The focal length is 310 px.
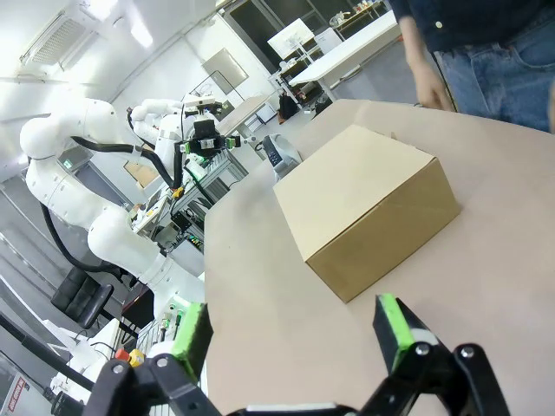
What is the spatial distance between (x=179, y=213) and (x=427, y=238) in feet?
7.11

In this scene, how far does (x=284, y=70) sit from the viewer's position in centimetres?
441.3

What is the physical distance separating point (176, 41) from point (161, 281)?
569.0 cm

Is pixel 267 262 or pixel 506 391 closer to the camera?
pixel 506 391

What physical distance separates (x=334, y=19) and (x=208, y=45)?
2.77 metres

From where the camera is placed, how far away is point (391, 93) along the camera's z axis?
10.240 feet

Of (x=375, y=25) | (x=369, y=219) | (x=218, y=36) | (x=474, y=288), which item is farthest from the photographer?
(x=218, y=36)

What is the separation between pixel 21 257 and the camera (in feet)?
8.68

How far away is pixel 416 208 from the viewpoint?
0.33 m

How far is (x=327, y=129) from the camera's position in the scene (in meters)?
0.84

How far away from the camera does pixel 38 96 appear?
100.09 inches

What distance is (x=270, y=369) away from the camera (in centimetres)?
36.1

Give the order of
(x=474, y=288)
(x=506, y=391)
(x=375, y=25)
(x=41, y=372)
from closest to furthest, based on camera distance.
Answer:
1. (x=506, y=391)
2. (x=474, y=288)
3. (x=375, y=25)
4. (x=41, y=372)

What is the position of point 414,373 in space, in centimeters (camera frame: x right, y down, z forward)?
(4.5, 5.2, 8.7)

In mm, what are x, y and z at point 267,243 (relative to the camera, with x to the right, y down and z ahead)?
(-20, 54, 602)

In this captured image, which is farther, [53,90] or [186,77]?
[186,77]

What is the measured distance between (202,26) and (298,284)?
6.10 metres

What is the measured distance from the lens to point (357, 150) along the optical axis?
17.17 inches

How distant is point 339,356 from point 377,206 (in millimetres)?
168

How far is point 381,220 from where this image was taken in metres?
0.33

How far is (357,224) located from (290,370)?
0.19 metres

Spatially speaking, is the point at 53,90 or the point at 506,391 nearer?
the point at 506,391

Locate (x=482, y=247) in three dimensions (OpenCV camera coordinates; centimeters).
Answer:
(21.8, 3.4, 28.3)
